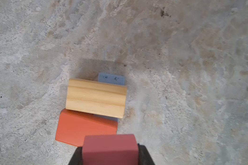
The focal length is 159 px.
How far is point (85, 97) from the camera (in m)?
0.160
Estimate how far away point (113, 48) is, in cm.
18.7
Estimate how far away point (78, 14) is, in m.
0.190
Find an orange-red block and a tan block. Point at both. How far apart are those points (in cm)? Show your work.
Orange-red block: at (82, 127), depth ≈ 16.0 cm
Tan block: at (96, 97), depth ≈ 15.9 cm
Difference across the image ≈ 3.1 cm
Depth difference = 16.0 - 15.9 = 0.1 cm
Straight-line distance = √(difference across the image² + depth difference²) = √(3.1² + 0.1²) = 3.1 cm
